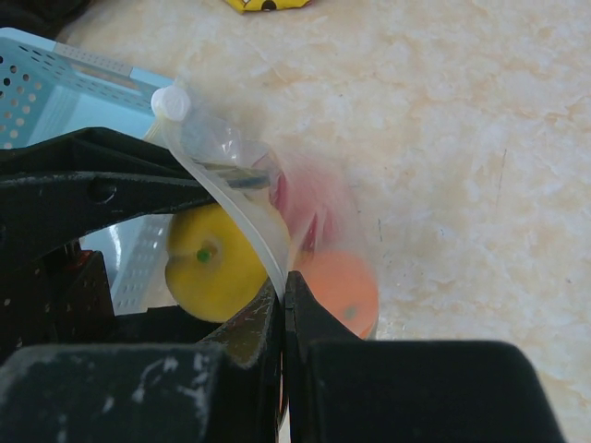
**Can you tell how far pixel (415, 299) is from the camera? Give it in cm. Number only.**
37.6

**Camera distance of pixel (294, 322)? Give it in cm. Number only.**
8.9

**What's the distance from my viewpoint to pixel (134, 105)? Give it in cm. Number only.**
39.7

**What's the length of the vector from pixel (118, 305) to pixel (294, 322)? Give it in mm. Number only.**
295

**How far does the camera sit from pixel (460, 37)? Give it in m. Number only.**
0.417

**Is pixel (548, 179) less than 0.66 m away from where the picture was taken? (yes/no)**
Yes

